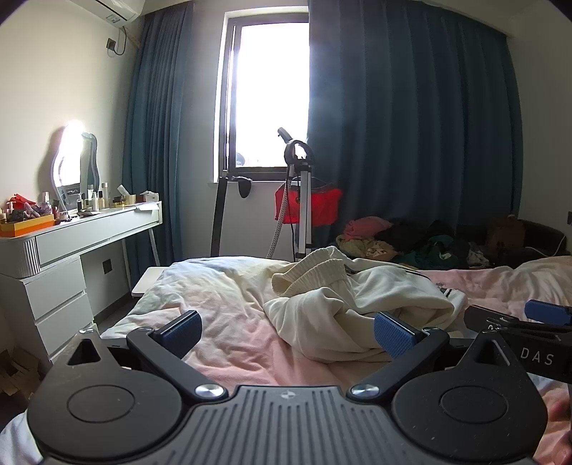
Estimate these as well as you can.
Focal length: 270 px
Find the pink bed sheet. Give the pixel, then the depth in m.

(228, 332), 0.44 m

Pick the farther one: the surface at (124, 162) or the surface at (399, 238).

surface at (124, 162)

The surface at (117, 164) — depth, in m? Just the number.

1.67

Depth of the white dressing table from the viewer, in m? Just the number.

0.89

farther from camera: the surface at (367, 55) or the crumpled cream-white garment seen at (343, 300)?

surface at (367, 55)

